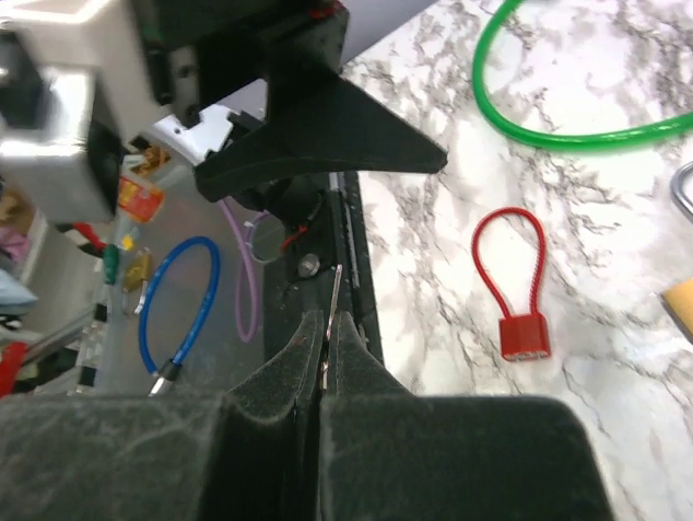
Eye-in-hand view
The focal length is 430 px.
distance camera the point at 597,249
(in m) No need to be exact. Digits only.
0.33

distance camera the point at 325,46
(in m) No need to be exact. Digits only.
0.21

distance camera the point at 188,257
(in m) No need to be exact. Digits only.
0.68

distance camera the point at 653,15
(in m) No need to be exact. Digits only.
0.38

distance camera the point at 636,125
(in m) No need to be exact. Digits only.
0.35

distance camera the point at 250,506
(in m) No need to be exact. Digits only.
0.04

